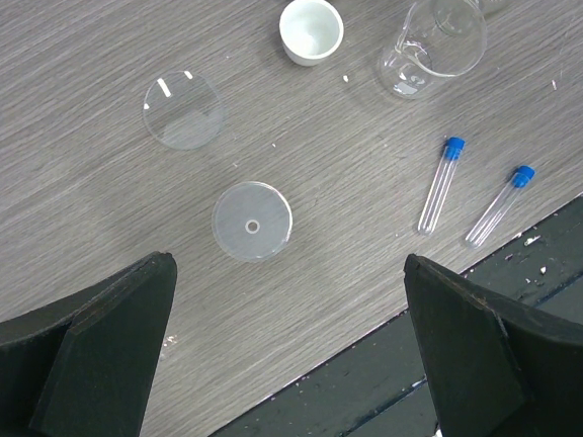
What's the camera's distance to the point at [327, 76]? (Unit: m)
0.320
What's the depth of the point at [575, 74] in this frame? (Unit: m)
0.341
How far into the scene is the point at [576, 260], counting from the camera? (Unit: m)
0.345
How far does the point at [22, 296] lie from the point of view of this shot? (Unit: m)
0.302
